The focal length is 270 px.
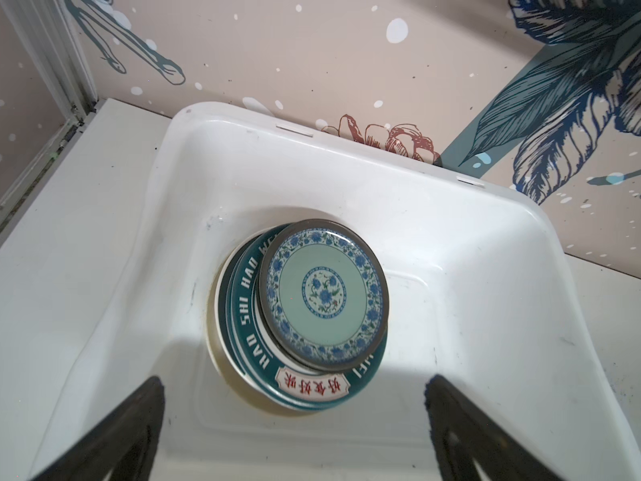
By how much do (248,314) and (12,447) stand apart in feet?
0.729

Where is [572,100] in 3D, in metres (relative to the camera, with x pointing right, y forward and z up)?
(0.305, 0.359, 0.160)

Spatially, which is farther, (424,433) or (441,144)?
(441,144)

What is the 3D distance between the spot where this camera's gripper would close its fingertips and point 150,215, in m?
0.156

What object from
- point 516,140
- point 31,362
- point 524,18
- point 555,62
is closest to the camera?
point 31,362

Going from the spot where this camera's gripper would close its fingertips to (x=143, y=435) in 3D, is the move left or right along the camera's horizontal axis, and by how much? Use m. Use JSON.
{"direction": "left", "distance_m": 0.043}

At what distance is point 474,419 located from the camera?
0.078 meters

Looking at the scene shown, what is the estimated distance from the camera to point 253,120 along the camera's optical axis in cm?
24.9

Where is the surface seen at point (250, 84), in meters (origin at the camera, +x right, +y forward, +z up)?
(-0.098, 0.359, 0.201)

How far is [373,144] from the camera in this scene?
429 millimetres

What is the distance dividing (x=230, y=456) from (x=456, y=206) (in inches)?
13.74

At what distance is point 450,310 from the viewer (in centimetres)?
42.0

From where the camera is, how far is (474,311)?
1.297 ft

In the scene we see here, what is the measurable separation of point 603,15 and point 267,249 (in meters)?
0.396

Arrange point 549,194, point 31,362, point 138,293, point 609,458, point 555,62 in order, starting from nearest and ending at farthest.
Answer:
1. point 138,293
2. point 31,362
3. point 609,458
4. point 555,62
5. point 549,194

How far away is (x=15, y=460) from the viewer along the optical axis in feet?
0.676

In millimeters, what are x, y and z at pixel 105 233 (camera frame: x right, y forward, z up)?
(-256, 296, 7)

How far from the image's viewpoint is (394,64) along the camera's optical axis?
33.2cm

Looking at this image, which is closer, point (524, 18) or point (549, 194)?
point (524, 18)

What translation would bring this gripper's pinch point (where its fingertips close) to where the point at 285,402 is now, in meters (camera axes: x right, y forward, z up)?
(-0.023, 0.151, -0.088)

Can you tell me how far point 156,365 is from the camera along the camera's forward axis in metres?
0.266

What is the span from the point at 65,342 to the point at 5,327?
0.182ft

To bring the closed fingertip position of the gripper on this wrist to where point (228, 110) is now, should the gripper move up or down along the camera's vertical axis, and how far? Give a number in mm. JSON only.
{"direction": "up", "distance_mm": 162}

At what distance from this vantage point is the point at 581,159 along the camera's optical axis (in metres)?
0.429

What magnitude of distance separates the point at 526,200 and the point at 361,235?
194 mm

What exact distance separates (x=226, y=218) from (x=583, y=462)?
0.422m
